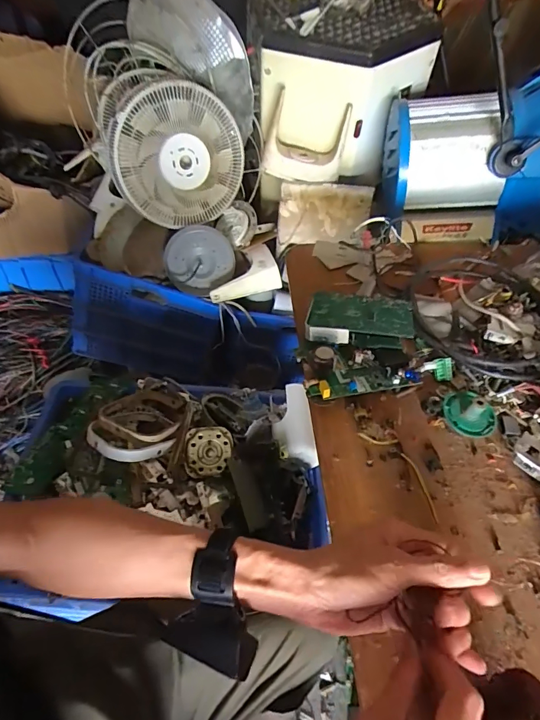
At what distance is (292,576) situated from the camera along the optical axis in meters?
0.311

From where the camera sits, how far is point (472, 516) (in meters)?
0.465

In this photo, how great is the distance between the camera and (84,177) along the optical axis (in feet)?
4.379

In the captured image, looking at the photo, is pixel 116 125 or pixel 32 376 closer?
pixel 116 125

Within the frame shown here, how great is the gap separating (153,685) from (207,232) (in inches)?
39.11

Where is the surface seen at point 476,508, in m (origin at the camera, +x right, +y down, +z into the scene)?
(0.237, 0.170, 0.471)

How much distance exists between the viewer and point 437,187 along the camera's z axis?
98.3 centimetres

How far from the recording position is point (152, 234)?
116.4 centimetres

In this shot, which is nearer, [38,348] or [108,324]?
[108,324]

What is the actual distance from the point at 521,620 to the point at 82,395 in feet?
2.769

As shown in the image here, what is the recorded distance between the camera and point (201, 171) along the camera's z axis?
105.8cm

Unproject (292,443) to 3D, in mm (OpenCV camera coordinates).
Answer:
(44, 165, 817)

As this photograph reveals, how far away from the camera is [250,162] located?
1.350 m

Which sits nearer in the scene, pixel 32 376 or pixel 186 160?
pixel 186 160

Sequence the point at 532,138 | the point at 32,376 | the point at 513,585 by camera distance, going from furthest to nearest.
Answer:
1. the point at 32,376
2. the point at 532,138
3. the point at 513,585

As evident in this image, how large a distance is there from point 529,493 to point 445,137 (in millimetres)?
759

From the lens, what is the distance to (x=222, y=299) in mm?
1141

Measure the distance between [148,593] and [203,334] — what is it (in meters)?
0.914

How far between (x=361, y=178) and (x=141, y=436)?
0.947 metres

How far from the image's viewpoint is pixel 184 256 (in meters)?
1.182

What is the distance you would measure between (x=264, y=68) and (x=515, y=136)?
59.9 centimetres

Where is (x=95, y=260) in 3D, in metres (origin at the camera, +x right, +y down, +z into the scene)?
(-0.469, -0.266, 1.103)

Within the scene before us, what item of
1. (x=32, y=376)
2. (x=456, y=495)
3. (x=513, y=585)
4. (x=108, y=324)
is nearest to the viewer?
(x=513, y=585)
